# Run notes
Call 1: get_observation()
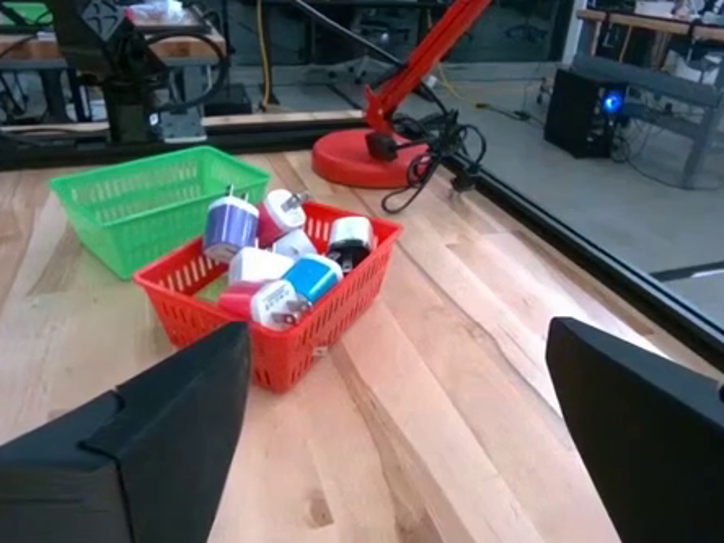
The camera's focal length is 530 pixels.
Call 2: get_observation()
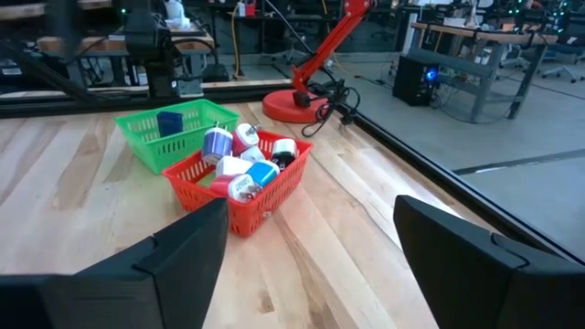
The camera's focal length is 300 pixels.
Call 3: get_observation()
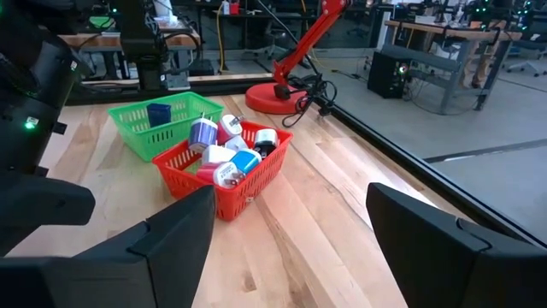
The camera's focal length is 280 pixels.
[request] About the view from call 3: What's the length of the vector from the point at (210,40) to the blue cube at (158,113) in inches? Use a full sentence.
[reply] The straight-line distance between the point at (210,40) and the blue cube at (158,113) is 164.2 in.
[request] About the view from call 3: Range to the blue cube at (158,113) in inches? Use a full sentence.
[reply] The blue cube at (158,113) sits 17.1 in from the camera.
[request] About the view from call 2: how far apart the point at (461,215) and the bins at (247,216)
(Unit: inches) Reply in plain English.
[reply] Straight-line distance, the point at (461,215) to the bins at (247,216): 10.4 in.
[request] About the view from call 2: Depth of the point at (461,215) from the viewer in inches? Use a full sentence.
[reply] The point at (461,215) sits 14.4 in from the camera.
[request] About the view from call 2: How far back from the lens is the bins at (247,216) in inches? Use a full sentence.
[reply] Seen from the camera, the bins at (247,216) lie at a depth of 11.2 in.
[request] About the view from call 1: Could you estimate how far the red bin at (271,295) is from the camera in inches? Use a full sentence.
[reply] The red bin at (271,295) appears at a camera distance of 11.2 in.
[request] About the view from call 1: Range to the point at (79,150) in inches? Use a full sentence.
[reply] The estimated depth of the point at (79,150) from the camera is 24.1 in.
